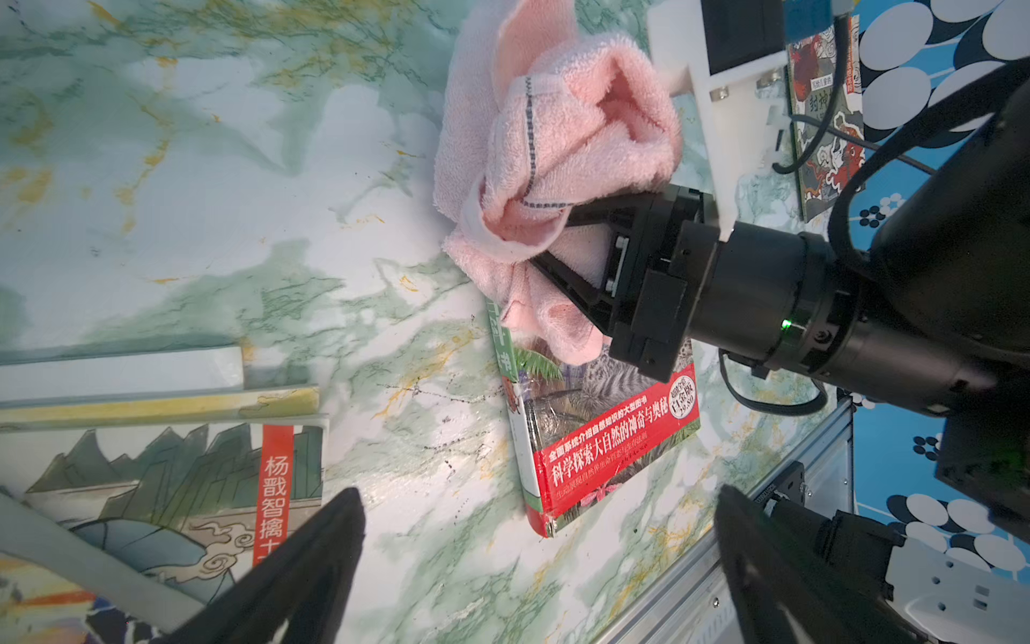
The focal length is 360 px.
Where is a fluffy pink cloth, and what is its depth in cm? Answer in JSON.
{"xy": [559, 132], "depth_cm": 13.9}
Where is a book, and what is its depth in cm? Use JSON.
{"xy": [595, 419], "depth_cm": 27.2}
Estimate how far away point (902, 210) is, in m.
0.133
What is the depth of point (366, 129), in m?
0.200
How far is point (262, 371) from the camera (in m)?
0.179
